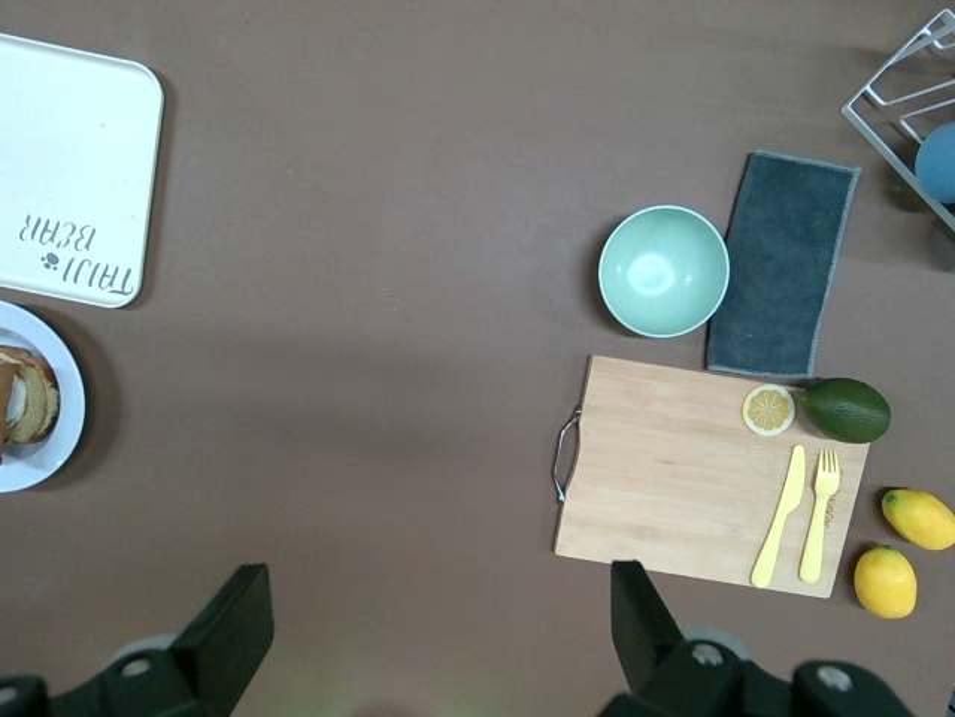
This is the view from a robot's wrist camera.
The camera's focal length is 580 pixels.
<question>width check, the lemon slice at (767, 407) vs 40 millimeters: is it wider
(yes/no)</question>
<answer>yes</answer>
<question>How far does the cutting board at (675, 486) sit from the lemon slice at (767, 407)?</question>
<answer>~134 millimeters</answer>
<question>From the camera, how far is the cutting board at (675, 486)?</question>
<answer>~652 millimeters</answer>
